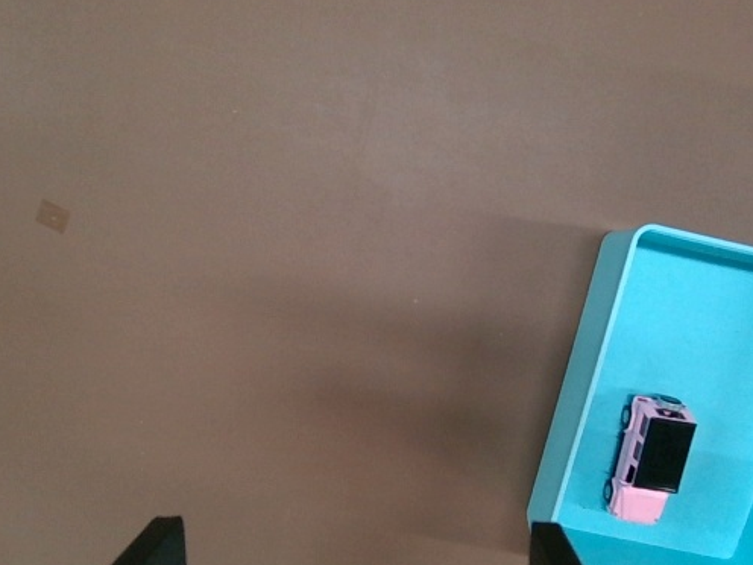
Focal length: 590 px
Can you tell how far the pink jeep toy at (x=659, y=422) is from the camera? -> 52.6 centimetres
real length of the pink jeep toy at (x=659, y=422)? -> 12.3 centimetres
